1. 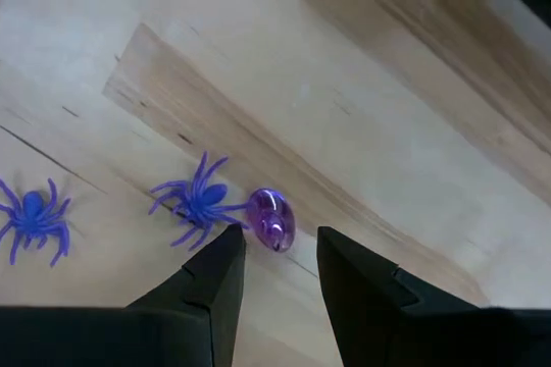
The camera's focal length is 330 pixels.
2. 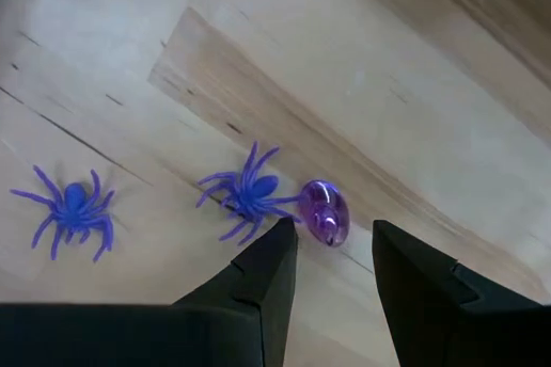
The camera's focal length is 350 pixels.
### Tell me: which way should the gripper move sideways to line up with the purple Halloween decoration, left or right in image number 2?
Left.

